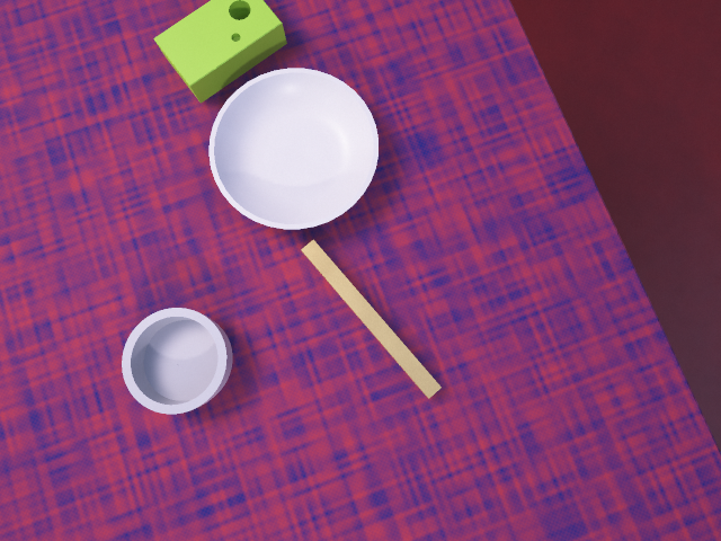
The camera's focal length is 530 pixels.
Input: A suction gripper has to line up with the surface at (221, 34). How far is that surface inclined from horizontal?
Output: around 0 deg
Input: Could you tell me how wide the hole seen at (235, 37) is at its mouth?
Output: around 0.6 cm
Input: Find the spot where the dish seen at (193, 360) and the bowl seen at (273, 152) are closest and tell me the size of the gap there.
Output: around 5.9 cm
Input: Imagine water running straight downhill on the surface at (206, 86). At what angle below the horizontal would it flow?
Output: around 90 deg
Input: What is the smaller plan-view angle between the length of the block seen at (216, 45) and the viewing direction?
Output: around 54 deg
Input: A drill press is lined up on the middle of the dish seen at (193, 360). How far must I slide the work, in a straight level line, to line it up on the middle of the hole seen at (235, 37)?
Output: around 19.3 cm
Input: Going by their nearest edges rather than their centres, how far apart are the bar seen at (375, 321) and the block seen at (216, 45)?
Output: around 11.6 cm
